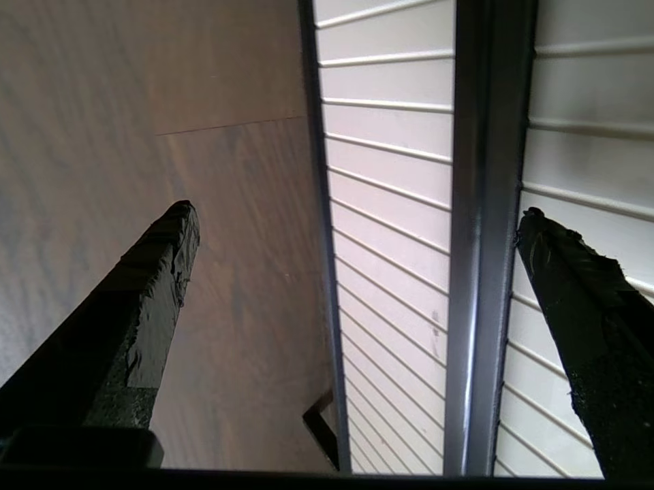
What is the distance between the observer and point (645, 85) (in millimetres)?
109

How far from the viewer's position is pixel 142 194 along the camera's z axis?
35.1 cm

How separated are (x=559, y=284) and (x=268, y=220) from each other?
1.066 ft

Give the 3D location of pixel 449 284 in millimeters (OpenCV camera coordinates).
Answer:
(50, 16, 180)

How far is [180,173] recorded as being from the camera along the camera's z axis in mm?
360

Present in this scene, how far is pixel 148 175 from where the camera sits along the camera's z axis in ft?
1.146

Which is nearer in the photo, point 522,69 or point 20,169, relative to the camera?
point 522,69

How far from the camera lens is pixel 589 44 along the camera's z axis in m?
0.118

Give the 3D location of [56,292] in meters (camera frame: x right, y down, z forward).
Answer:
(-0.216, 0.038, 0.344)

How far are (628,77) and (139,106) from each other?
31.7 cm

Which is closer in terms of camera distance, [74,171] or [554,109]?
[554,109]

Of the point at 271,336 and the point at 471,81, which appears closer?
the point at 471,81

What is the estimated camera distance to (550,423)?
16.3 cm

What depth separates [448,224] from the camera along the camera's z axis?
0.182m

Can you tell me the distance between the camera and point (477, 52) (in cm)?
13.7

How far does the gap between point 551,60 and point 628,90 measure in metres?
0.025

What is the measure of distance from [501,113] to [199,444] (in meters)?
0.442
